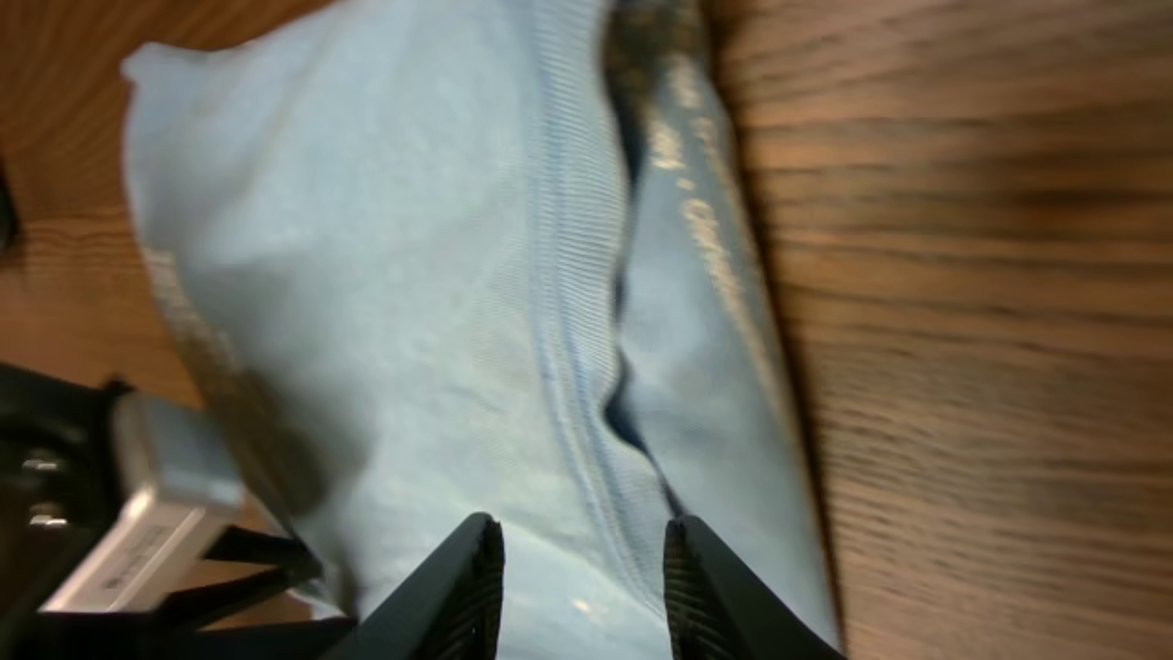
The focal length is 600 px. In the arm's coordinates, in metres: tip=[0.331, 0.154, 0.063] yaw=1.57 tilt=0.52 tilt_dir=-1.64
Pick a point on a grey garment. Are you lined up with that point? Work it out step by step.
Grey garment: pixel (442, 226)
Going straight down, the gripper lands at: (703, 392)
Error right in the picture ≈ -0.073 m
Error up in the picture ≈ 0.032 m
Picture right, in the arm's axes = (cos(yaw), sin(yaw)) = (cos(1.57), sin(1.57)) = (0.001, 1.000)
Picture up, in the arm's axes = (-sin(yaw), cos(yaw)) = (-1.000, 0.001)
Move = error right · picture right + error up · picture up = -0.073 · (0.001, 1.000) + 0.032 · (-1.000, 0.001) = (-0.032, -0.073) m
New position = tip + move = (0.331, 0.154) + (-0.032, -0.073) = (0.299, 0.081) m
Distance to move = √((-0.032)² + (-0.073)²) = 0.080 m
Lined up (within 0.02 m)? 0.080 ≥ 0.02, so no
